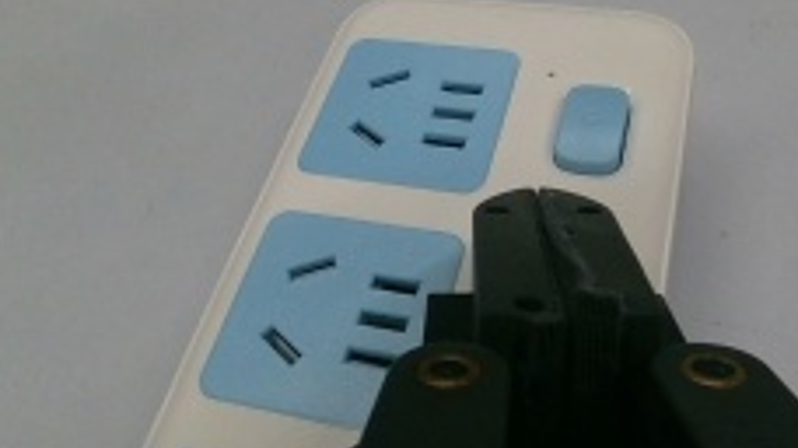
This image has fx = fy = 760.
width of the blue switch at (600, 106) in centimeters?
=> Around 1.1cm.
